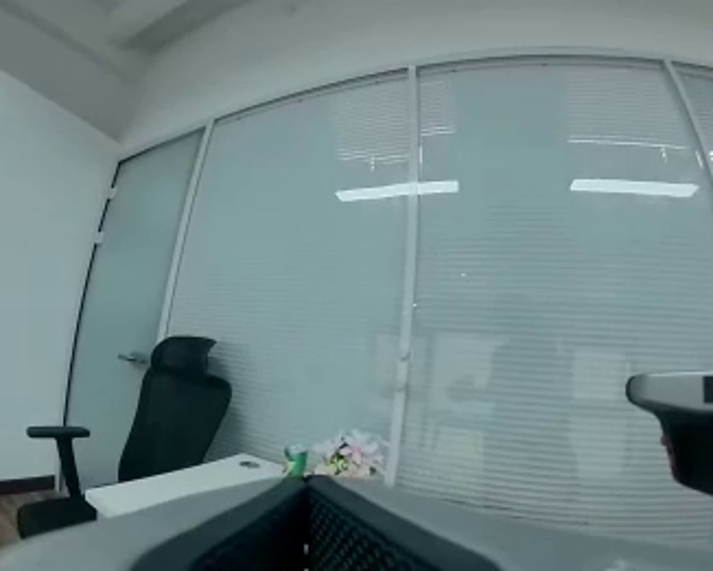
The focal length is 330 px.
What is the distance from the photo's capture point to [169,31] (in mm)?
2116

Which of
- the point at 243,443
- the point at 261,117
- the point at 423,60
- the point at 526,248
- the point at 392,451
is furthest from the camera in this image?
the point at 261,117

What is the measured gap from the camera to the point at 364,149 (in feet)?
4.311

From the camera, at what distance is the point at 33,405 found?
53.48 inches

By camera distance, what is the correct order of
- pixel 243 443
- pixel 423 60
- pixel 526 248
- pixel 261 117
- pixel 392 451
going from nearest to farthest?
pixel 392 451
pixel 526 248
pixel 243 443
pixel 423 60
pixel 261 117

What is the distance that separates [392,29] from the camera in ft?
4.741

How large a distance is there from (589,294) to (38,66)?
3.191 metres

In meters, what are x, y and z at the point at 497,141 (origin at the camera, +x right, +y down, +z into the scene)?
(0.521, -0.530, 1.155)

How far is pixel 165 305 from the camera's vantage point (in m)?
1.399

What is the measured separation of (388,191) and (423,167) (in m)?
0.158

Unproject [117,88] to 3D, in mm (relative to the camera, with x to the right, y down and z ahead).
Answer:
(-1816, -1627, 2024)

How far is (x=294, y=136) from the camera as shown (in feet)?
4.774

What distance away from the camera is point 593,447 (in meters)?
0.812

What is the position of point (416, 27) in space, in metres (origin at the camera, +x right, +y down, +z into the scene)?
(0.320, -1.241, 1.406)

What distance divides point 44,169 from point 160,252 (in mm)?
1067

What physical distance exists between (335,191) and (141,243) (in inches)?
46.31

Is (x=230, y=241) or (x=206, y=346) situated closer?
(x=206, y=346)

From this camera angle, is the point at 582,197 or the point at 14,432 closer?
the point at 582,197

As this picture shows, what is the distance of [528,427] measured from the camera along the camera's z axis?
2.902 ft

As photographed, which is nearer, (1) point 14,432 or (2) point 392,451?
(2) point 392,451

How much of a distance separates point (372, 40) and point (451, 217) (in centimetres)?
104.9

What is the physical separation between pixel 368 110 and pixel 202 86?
48.24 inches

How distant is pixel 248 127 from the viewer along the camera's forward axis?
62.05 inches
